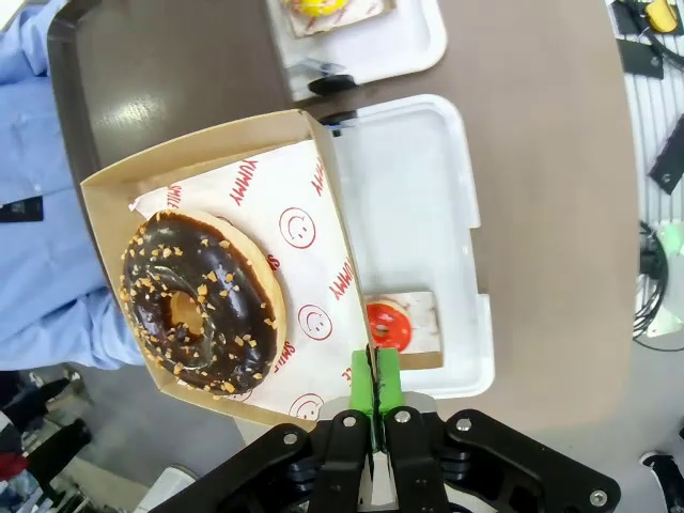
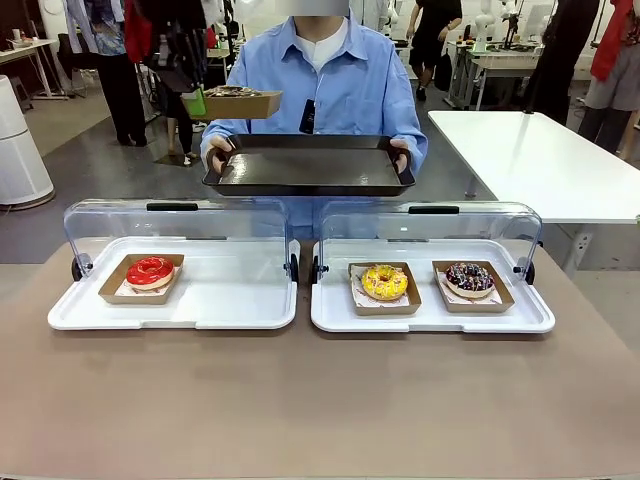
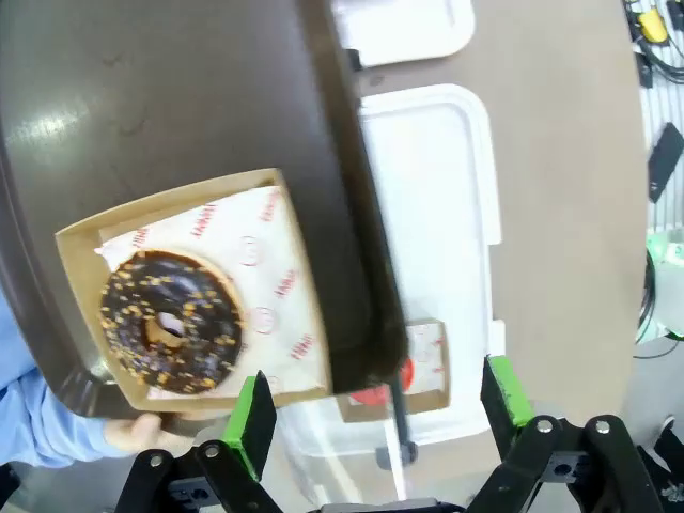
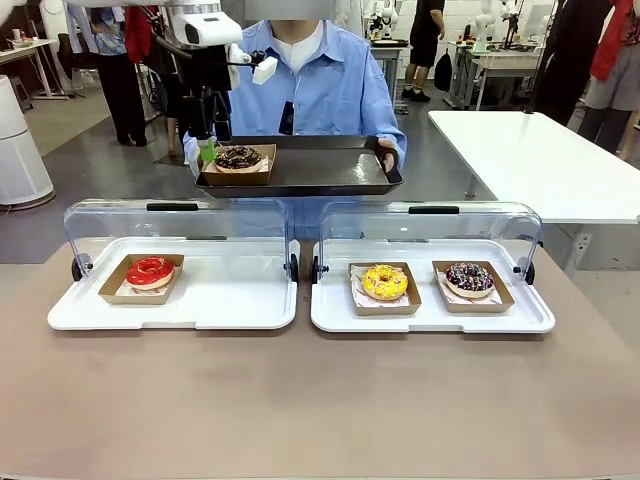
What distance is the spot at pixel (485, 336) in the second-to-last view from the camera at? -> 455 mm.
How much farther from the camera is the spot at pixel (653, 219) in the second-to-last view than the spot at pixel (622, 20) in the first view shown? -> 123 mm.
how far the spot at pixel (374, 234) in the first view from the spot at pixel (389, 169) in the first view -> 95 mm.
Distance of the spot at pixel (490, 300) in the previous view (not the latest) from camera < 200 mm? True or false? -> False.
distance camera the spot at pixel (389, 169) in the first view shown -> 506 mm.
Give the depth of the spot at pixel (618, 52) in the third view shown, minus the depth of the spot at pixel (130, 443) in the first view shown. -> -2356 mm.
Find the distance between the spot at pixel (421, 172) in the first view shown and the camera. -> 496 mm.
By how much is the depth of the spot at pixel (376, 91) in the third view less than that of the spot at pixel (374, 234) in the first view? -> 158 mm.
